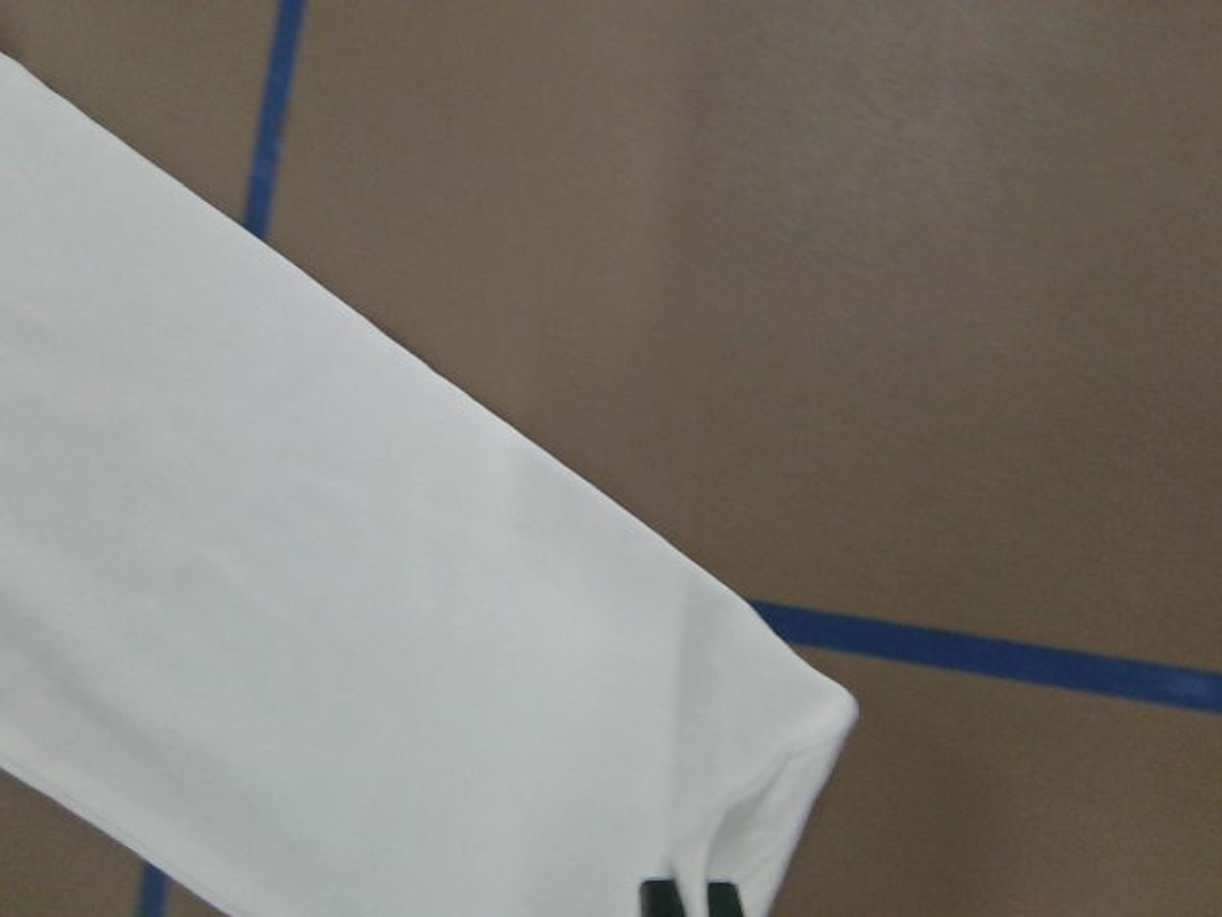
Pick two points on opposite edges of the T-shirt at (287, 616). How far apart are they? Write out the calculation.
Actual span ≈ 17.3 cm
Endpoints: (124, 841), (454, 387)
Apparent span = √((454 - 124)² + (841 - 387)²) = 561 px
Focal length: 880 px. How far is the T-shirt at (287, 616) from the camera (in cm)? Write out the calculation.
Distance from the camera = focal length · actual span / apparent span = 880 · 17.3 / 561 = 27.1 cm
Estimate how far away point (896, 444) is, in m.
0.24
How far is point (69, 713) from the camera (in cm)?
27.8
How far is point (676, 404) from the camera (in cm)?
25.1
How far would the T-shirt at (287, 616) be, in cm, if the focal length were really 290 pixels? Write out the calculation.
Distance from the camera = focal length · actual span / apparent span = 290 · 17.3 / 561 = 8.9 cm
